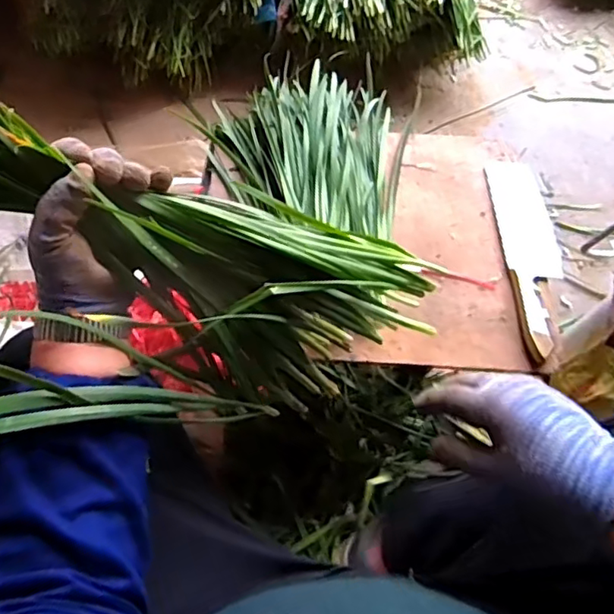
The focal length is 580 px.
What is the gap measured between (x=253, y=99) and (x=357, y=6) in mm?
379

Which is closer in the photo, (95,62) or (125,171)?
(125,171)

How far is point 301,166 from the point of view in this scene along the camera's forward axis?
2.557 feet

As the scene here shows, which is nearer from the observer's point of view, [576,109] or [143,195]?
[143,195]

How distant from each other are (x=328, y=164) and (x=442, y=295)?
0.742 feet

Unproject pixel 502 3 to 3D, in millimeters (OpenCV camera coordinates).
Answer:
(467, -733, 1368)

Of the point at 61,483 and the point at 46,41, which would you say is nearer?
the point at 61,483

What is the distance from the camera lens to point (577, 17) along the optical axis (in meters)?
1.36

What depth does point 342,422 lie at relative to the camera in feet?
3.09

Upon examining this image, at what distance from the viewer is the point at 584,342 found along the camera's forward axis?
35.23 inches

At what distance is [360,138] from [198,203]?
49.5 cm

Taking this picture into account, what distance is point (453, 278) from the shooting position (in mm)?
781

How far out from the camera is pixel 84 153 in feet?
1.21

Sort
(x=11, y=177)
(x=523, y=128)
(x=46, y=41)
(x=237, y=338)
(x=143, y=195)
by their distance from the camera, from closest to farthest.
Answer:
1. (x=11, y=177)
2. (x=143, y=195)
3. (x=237, y=338)
4. (x=46, y=41)
5. (x=523, y=128)

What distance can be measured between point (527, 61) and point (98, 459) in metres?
1.29

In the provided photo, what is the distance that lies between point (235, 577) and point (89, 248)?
0.28 m

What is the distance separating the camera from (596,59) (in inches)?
52.15

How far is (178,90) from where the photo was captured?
1124 mm

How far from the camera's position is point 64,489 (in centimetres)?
37.9

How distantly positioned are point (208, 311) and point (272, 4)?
865 mm

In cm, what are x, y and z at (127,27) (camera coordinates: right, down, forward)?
(-34.2, -53.5, 100.2)

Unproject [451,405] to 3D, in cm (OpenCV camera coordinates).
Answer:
(10.7, 7.1, 48.2)

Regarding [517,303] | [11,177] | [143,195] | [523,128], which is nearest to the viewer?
[11,177]
